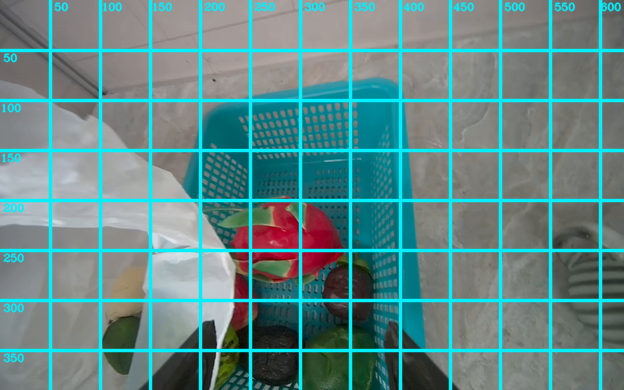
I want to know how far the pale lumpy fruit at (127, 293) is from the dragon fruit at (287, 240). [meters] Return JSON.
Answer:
{"result_m": 0.265}
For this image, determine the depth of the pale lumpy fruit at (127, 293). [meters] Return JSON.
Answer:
{"result_m": 0.314}
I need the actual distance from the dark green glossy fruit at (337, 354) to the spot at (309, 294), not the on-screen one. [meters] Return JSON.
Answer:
{"result_m": 0.091}
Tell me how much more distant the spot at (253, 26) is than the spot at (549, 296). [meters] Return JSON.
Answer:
{"result_m": 0.198}
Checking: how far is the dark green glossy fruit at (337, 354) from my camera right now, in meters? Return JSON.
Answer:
{"result_m": 0.208}
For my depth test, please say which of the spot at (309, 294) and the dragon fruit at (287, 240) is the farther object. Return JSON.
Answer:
{"result": "spot at (309, 294)"}
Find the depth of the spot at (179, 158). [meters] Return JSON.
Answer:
{"result_m": 0.463}
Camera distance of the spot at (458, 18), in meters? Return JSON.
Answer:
{"result_m": 0.364}
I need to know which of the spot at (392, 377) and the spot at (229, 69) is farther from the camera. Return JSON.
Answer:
{"result": "spot at (229, 69)"}
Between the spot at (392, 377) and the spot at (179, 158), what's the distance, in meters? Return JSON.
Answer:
{"result_m": 0.508}
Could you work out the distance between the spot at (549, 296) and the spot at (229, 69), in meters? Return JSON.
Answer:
{"result_m": 0.652}
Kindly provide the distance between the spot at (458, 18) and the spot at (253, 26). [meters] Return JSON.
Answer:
{"result_m": 0.363}
